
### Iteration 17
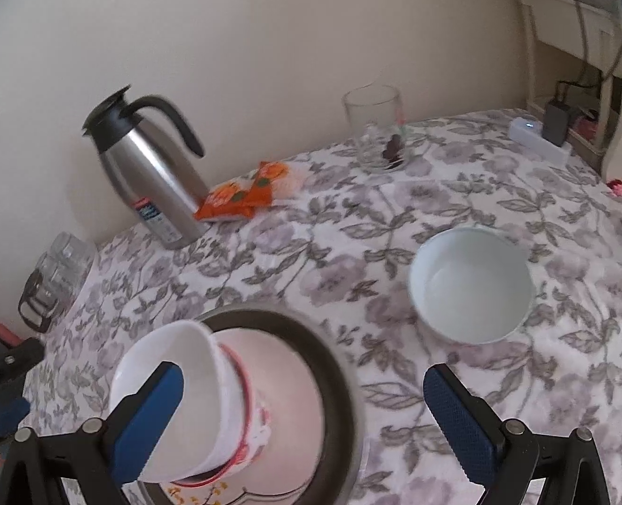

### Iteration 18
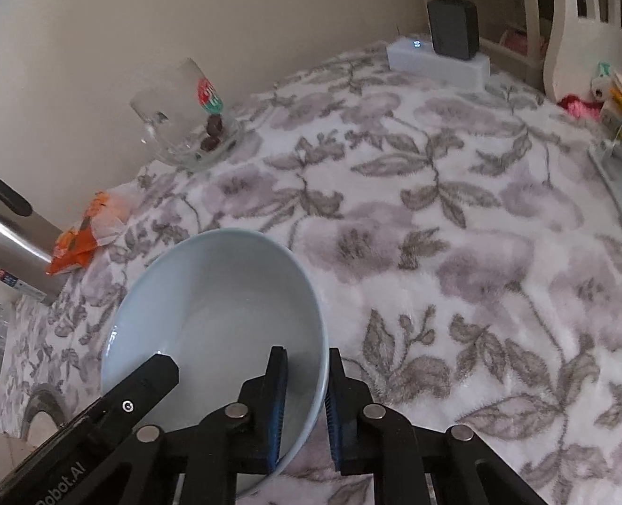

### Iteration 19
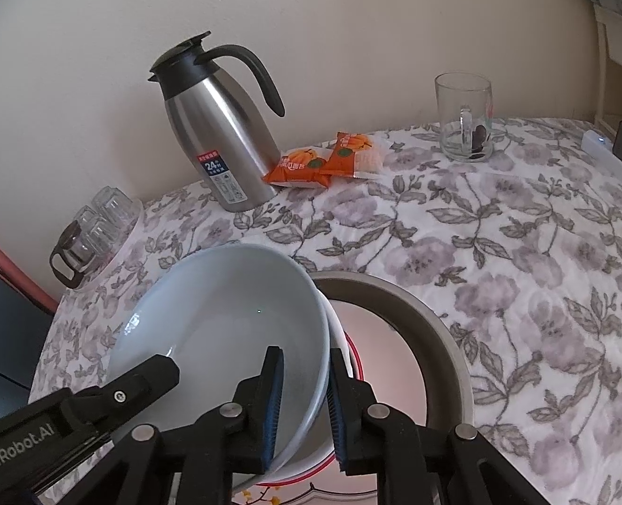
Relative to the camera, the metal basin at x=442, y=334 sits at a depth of 17.5 centimetres.
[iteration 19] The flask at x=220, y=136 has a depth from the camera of 35.6 centimetres.
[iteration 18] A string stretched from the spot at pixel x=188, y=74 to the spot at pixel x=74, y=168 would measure 31.0 centimetres.
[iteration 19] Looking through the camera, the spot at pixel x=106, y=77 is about 39.8 centimetres away.
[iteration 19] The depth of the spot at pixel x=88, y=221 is 49.4 centimetres.
